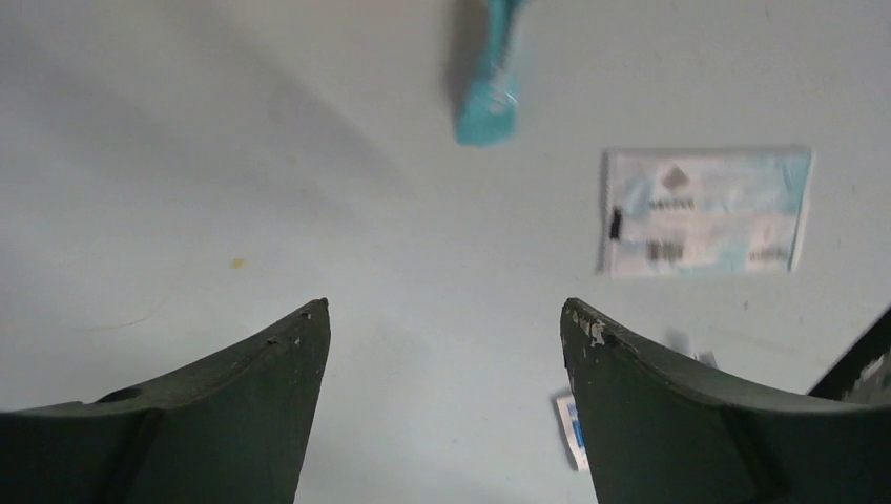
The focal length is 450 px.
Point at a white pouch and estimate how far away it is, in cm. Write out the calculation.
Pixel: (704, 210)
Edges: (600, 213), (807, 209)
Apparent span = √((807 − 600)² + (213 − 209)²) = 207 px
Physical span ≈ 10.6 cm
Distance = focal length × physical span / apparent span = 450 × 10.6 / 207 = 23.0 cm
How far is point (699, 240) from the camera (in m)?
0.222
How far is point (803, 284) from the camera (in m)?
0.233
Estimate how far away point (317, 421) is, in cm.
22.9
